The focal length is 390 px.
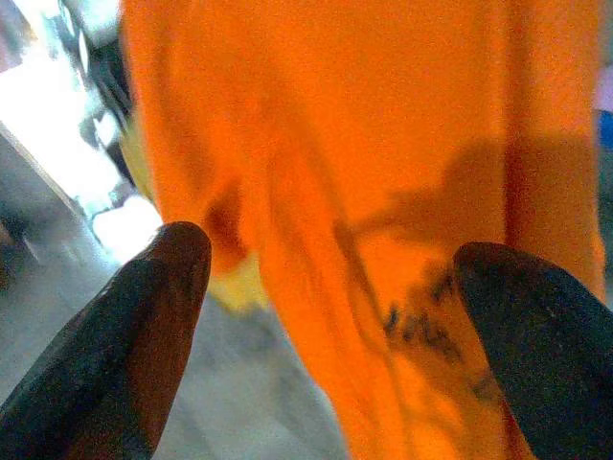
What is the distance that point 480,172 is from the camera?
10.6 cm

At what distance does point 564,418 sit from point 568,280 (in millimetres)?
24

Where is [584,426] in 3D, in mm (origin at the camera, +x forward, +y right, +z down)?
(61, 44, 31)

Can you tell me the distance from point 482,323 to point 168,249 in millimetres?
73

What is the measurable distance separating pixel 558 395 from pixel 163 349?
0.230ft

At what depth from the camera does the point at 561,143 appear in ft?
0.32

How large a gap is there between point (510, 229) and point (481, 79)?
41 millimetres

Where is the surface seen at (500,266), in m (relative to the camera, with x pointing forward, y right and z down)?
(0.084, 0.041, 0.008)

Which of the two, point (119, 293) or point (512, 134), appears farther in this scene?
point (512, 134)

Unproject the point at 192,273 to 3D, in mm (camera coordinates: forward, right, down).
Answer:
(85, -25, 10)

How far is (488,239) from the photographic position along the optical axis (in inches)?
4.24

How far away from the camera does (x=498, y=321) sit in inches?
3.27

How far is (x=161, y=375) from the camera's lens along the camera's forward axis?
0.07 metres

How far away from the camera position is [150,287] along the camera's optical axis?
0.227ft

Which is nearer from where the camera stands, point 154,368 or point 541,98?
point 154,368

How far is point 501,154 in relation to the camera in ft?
0.34

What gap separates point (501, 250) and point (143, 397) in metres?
0.08

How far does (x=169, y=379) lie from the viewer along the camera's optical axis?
7.5 cm

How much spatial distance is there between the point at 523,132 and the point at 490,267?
40mm

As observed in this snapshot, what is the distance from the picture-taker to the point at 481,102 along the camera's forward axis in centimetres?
10.1

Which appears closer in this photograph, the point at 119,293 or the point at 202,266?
the point at 119,293
